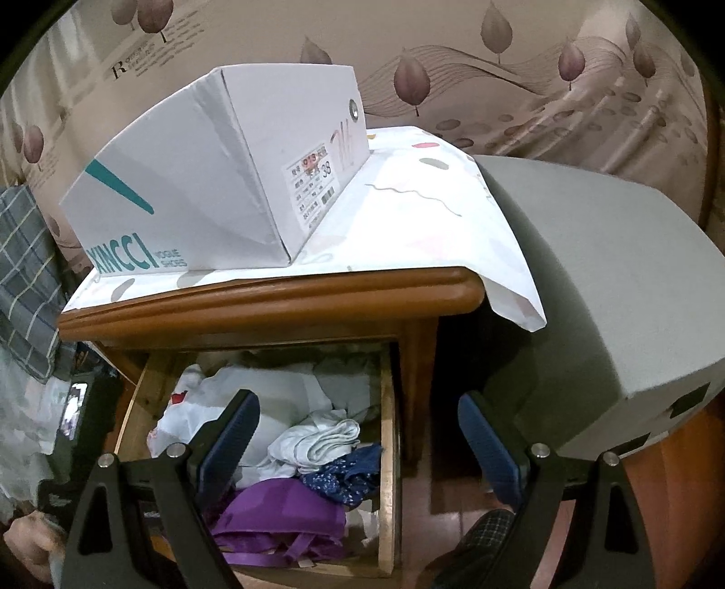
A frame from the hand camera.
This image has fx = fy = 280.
distance the open wooden drawer located at (388, 453) and the white cloth located at (317, 444)
I need it in centimeters. Answer: 6.0 centimetres
Give the depth of pixel (384, 427) relative to the camera. I need it in centimeters. Answer: 23.1 centimetres
depth of the navy dotted cloth located at (349, 471)
I need it in centimeters. Answer: 20.1 centimetres
Is the white shoe box located at (218, 181) in front of the white cloth located at (317, 444), as seen from the camera? Write 1 for yes and 0 for no. Answer: 1
What's the depth of the open wooden drawer located at (388, 453) in this frame, in centimeters? Answer: 21.3 centimetres
